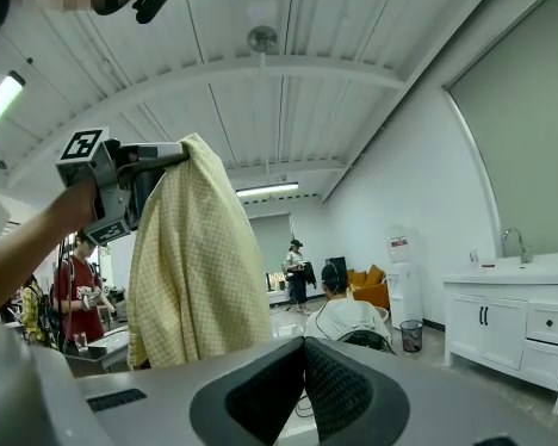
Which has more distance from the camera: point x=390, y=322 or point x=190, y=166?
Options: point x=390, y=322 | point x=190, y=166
point x=390, y=322
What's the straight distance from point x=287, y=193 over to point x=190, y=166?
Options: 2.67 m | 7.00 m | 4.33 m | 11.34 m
4.33 m
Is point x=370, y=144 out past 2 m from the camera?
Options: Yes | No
Yes
